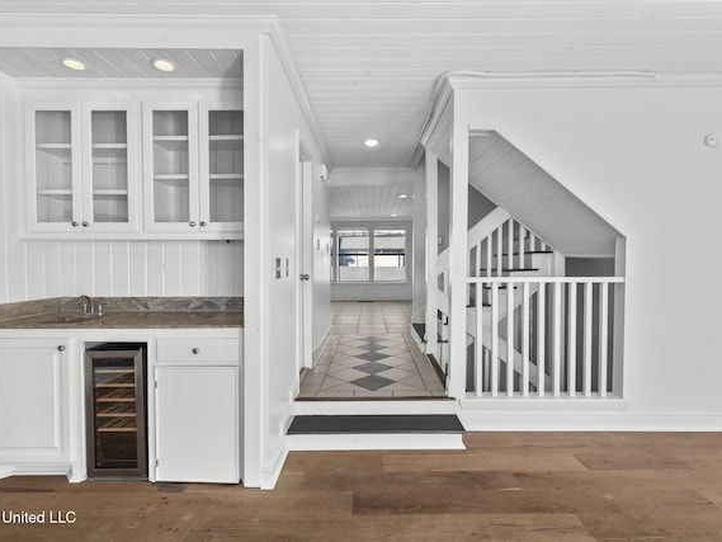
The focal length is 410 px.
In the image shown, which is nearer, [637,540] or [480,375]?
[637,540]

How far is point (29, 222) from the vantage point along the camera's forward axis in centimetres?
250

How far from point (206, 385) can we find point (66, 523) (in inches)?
32.7

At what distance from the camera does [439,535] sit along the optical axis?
1.81 m

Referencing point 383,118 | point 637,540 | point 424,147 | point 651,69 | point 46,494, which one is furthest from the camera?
point 424,147

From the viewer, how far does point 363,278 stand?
10751mm

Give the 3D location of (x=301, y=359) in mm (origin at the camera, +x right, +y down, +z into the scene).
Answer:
(-555, 829, 3815)

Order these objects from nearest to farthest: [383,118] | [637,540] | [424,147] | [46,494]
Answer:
[637,540]
[46,494]
[383,118]
[424,147]

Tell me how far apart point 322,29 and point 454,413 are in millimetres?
2580

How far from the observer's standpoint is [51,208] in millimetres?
2550

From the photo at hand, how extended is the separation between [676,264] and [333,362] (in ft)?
9.66

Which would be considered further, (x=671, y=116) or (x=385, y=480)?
(x=671, y=116)

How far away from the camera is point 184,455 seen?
7.22ft

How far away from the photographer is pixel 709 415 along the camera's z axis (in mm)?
2854

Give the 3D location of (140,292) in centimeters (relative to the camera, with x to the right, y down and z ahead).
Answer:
(-147, 14, 275)

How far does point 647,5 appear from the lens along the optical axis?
2.04 metres

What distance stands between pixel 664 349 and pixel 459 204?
5.88 ft

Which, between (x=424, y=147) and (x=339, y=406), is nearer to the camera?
(x=339, y=406)

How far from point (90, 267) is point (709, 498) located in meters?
3.85

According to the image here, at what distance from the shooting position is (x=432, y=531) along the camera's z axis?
1836 millimetres

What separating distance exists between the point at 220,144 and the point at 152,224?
0.63m

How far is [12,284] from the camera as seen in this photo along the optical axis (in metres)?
2.49

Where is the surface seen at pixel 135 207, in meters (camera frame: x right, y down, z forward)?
(-1.35, -0.38, 2.46)
